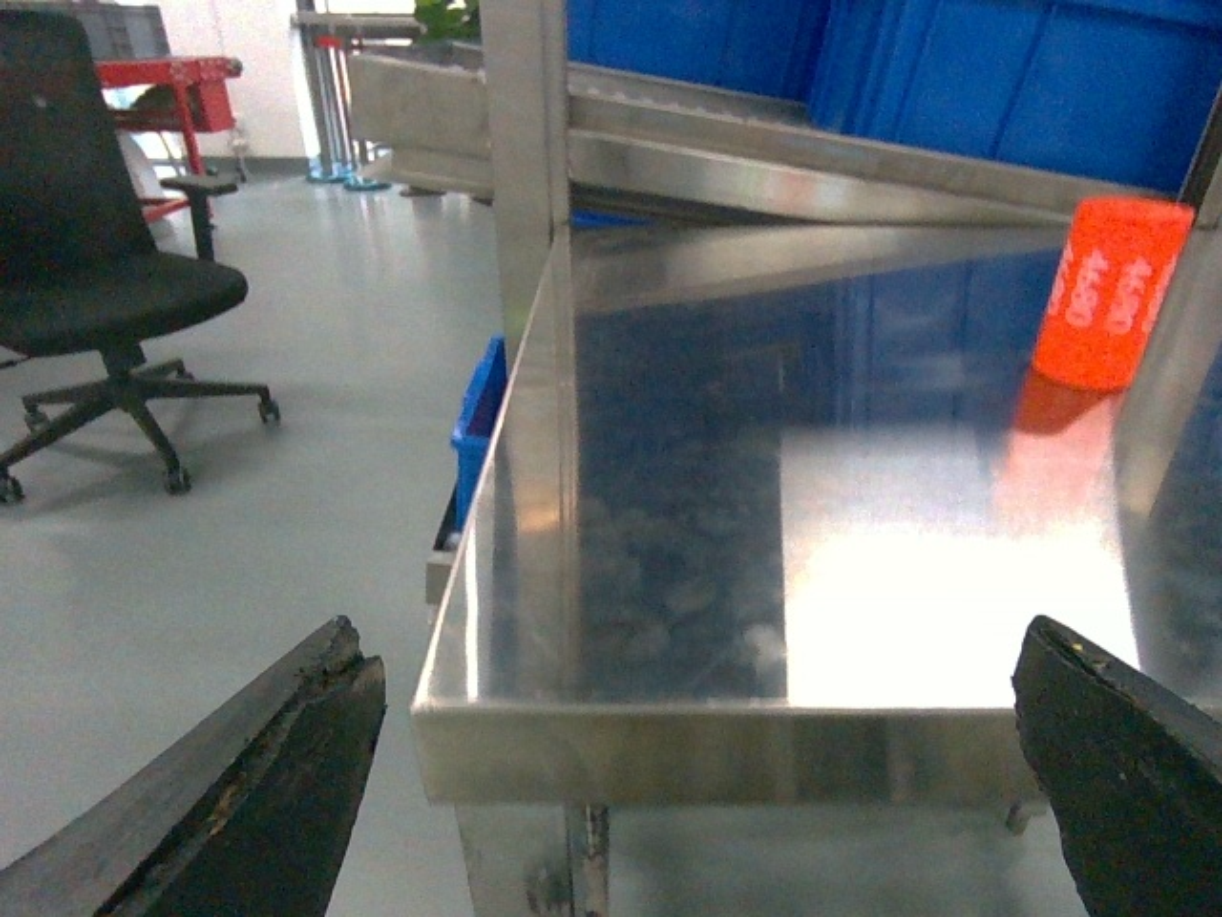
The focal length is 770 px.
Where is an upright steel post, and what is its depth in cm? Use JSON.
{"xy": [527, 153], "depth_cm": 65.4}
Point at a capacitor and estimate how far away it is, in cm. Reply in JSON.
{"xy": [1110, 291], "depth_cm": 36.3}
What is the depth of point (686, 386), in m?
0.406
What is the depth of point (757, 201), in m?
0.696
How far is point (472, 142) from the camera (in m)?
0.695
